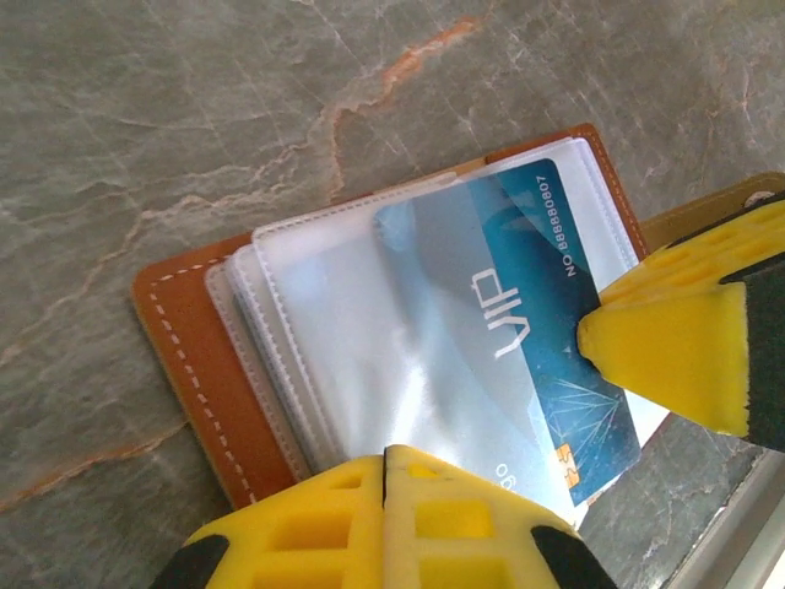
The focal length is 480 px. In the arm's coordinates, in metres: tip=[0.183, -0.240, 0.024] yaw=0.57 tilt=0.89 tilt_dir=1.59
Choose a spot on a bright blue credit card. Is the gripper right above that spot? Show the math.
Bright blue credit card: at (486, 258)
Where the gripper would land: (355, 469)
Error right in the image ≈ 0.024 m
Error up in the image ≈ 0.048 m
Image right, in the arm's axes = (cos(yaw), sin(yaw)) = (cos(0.57), sin(0.57)) = (0.842, 0.540)
Image up, in the arm's axes = (-sin(yaw), cos(yaw)) = (-0.540, 0.842)
Move = error right * image right + error up * image up = 0.024 * (0.842, 0.540) + 0.048 * (-0.540, 0.842) = (-0.006, 0.053) m
Goal = tip + move = (0.183, -0.240) + (-0.006, 0.053) = (0.177, -0.187) m
Distance to move = sqrt((-0.006)^2 + 0.053^2) = 0.053 m
Lined up (within 0.02 m)? 0.053 >= 0.02, so no
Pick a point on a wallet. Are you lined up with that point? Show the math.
Wallet: at (328, 336)
Where the gripper would land: (355, 469)
Error right in the image ≈ -0.014 m
Error up in the image ≈ 0.027 m
Image right, in the arm's axes = (cos(yaw), sin(yaw)) = (cos(0.57), sin(0.57)) = (0.842, 0.540)
Image up, in the arm's axes = (-sin(yaw), cos(yaw)) = (-0.540, 0.842)
Move = error right * image right + error up * image up = -0.014 * (0.842, 0.540) + 0.027 * (-0.540, 0.842) = (-0.026, 0.015) m
Goal = tip + move = (0.183, -0.240) + (-0.026, 0.015) = (0.157, -0.225) m
Distance to move = sqrt((-0.026)^2 + 0.015^2) = 0.030 m
Lined up (within 0.02 m)? 0.030 >= 0.02, so no
